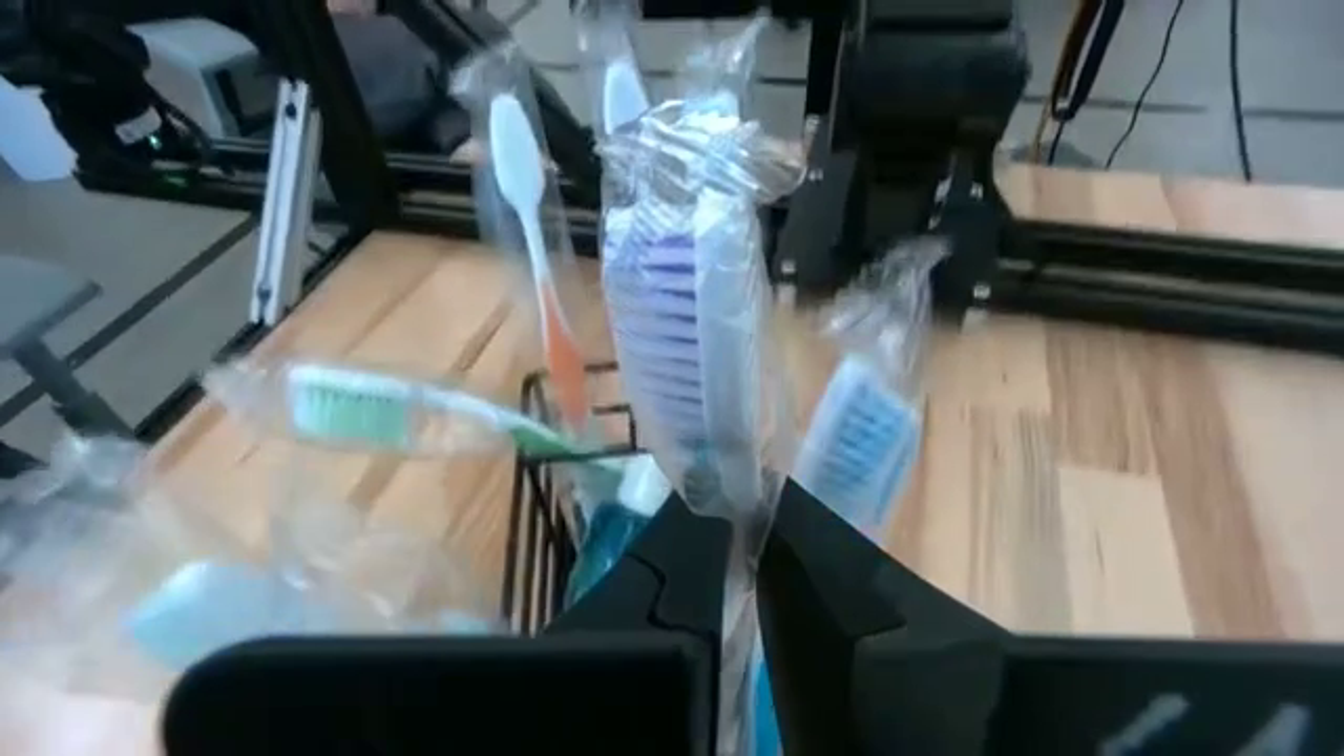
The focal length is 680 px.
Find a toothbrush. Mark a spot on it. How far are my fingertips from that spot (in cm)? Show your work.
Where the fingertips would meet: pixel (738, 495), depth ≈ 10.9 cm
Toothbrush: pixel (515, 154), depth ≈ 19.9 cm
Ahead = object depth - fingertip depth = 19.9 - 10.9 = 9.0 cm
Right of the fingertips ≈ -5.6 cm
Down from the fingertips ≈ -8.4 cm
Total distance = √(ahead² + right² + down²) = √(9.0² + (-5.6)² + (-8.4)²) = 13.5 cm
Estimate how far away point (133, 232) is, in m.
2.011
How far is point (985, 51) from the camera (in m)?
0.304
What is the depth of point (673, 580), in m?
0.068
